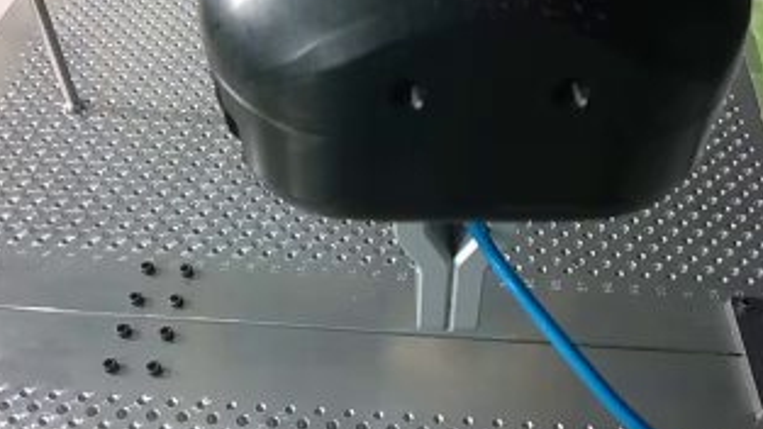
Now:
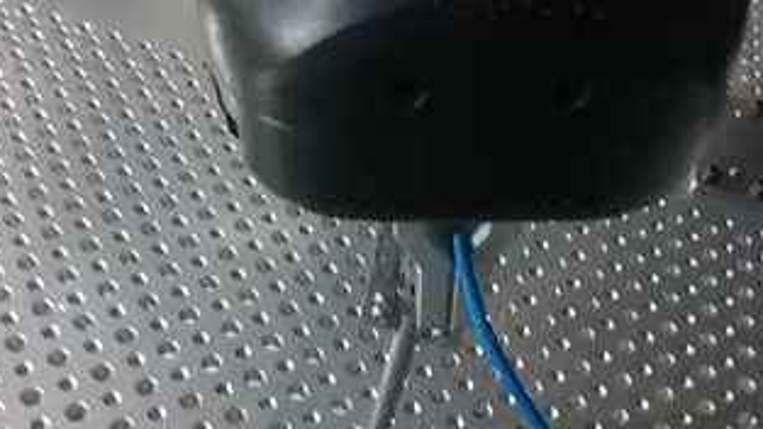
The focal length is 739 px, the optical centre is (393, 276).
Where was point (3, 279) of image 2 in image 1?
out of view
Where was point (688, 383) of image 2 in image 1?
out of view
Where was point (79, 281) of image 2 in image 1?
out of view
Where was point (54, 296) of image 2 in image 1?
out of view
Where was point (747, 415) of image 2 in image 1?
out of view
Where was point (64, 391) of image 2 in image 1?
out of view
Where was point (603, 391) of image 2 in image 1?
out of view
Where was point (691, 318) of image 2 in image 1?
out of view
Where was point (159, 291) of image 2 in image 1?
out of view
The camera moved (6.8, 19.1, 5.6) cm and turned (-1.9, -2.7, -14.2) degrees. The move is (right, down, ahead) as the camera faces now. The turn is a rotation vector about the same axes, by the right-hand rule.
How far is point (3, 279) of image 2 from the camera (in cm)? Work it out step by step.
Match in image 1: out of view, so can't triangulate
Depth ≈ 33.8 cm
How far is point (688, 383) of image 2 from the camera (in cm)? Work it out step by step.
Match in image 1: out of view, so can't triangulate
Depth ≈ 35.7 cm
